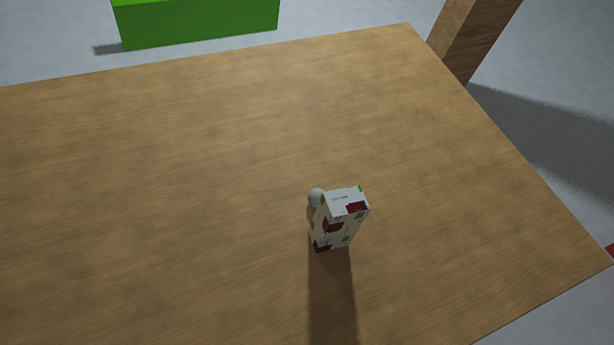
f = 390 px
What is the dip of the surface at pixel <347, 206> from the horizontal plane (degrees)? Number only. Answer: 0
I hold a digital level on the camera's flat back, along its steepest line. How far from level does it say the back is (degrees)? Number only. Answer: 35
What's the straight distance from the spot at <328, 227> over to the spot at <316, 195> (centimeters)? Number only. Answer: 13.3
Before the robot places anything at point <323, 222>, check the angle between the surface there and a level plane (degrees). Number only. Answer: 90
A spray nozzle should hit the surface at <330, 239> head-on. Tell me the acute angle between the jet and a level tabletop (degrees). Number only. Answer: 0
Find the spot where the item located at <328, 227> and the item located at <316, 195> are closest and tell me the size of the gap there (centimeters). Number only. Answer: 3.9
